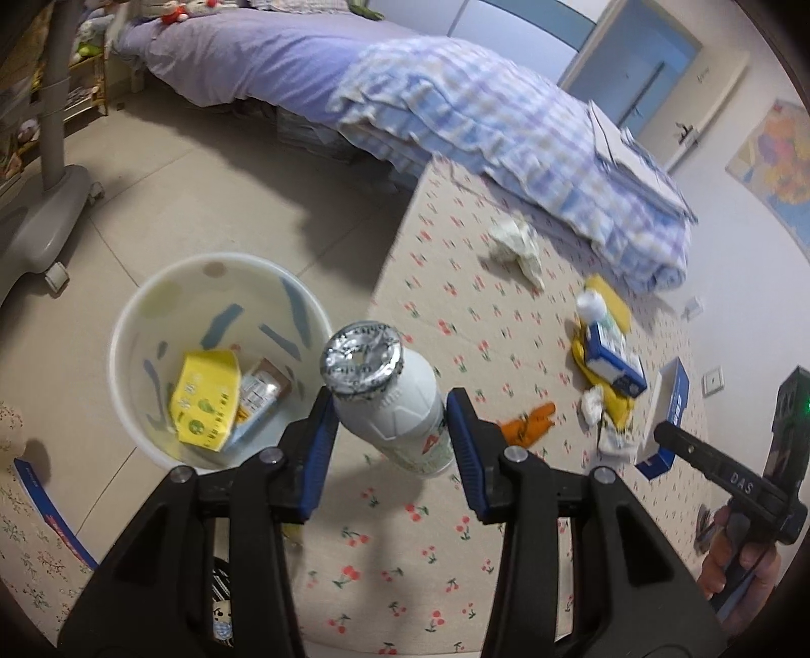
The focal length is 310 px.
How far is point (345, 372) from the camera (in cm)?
8.5
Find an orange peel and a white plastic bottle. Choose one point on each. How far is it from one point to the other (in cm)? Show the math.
Orange peel: pixel (529, 425), depth ≈ 23.2 cm
White plastic bottle: pixel (392, 399), depth ≈ 8.9 cm
Offset in the image plane ≈ 13.2 cm
Depth offset = 23.2 - 8.9 = 14.3 cm
Total distance = √(offset in the image plane² + depth offset²) = √(13.2² + 14.3²) = 19.5 cm
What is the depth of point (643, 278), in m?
0.414
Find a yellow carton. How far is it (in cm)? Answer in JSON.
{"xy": [205, 402], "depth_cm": 26.8}
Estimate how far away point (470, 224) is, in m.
0.372
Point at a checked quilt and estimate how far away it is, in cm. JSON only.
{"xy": [486, 122], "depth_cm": 39.7}
